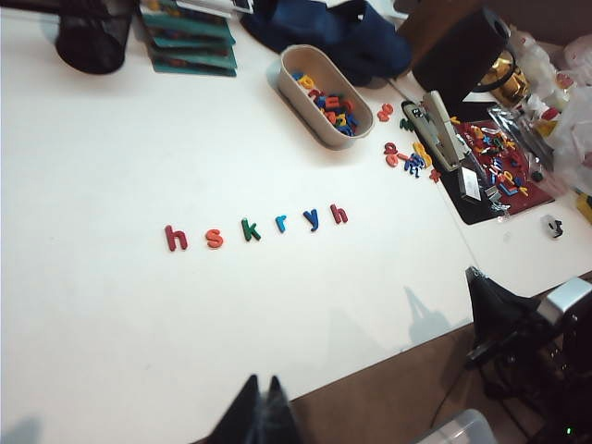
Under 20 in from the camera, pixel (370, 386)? No
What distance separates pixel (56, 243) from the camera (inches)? About 17.2 in
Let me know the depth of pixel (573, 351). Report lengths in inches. About 17.9 in
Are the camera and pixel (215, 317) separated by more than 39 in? No
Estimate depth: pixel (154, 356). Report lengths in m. About 0.432 m
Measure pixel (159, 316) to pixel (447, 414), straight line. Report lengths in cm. About 127.5 cm
